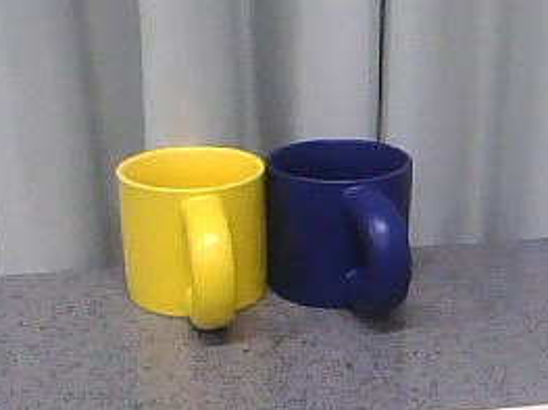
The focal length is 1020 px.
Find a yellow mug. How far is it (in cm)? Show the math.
Pixel: (190, 200)
Edges: (124, 240), (265, 235)
Size in pixels = √((265 − 124)² + (240 − 235)²) = 141 px
True size ≈ 8.4 cm
Distance from the camera = focal length × true size ÷ size in pixels = 1020 × 8.4 ÷ 141 = 60.8 cm
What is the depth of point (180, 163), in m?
0.641
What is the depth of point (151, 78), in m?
0.637
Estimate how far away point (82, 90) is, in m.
0.649
